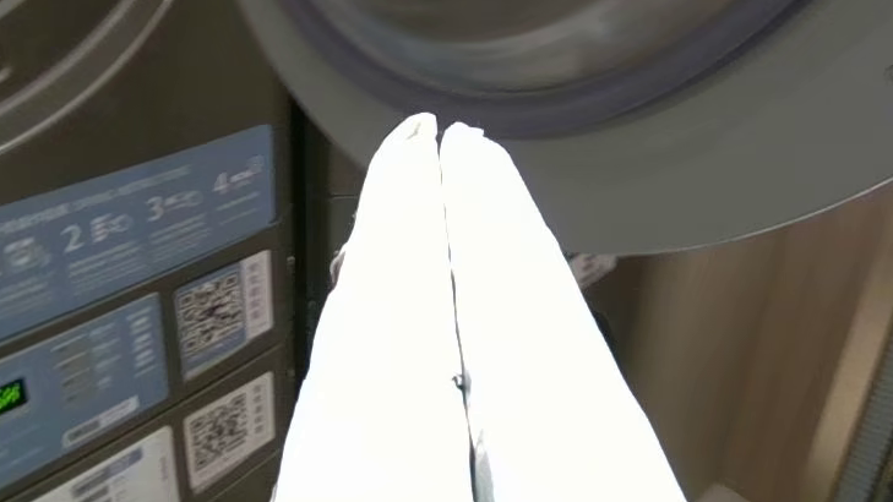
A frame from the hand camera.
<question>Compared with the display, is the QR label on the right or the left in the picture?</question>
<answer>Right.</answer>
<question>Is the QR label less than 8 in wide from edge to edge? Return a boolean.</question>
<answer>True</answer>
